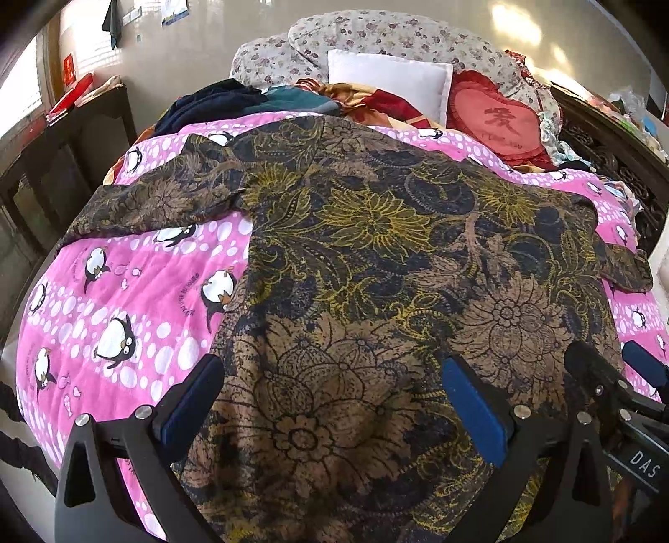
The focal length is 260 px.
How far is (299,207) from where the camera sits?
23.5cm

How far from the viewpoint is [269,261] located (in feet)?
0.66

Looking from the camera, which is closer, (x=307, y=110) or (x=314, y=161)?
(x=314, y=161)

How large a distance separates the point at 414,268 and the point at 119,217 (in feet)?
1.11

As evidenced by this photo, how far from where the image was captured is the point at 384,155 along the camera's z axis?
0.879ft

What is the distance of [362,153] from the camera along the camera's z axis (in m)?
0.27

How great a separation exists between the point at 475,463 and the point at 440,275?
157mm

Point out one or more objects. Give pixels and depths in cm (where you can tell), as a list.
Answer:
- pink penguin quilt [126, 301]: 18.5 cm
- white pillow [389, 84]: 59.0 cm
- red heart cushion [498, 121]: 57.5 cm
- dark wooden table [63, 138]
- dark floral short-sleeved garment [368, 259]: 21.3 cm

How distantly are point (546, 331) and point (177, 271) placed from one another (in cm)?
35.9

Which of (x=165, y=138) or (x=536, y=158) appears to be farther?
(x=536, y=158)

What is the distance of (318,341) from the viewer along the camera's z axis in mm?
166

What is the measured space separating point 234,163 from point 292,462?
27.9cm

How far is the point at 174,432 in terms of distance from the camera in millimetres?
61

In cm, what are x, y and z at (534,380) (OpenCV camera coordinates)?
(17.2, 8.5, 15.7)

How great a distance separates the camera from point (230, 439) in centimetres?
11.7

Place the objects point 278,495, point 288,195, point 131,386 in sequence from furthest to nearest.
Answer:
point 288,195
point 131,386
point 278,495

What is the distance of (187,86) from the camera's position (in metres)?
0.95

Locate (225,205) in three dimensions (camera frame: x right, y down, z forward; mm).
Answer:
(-107, -75, 232)
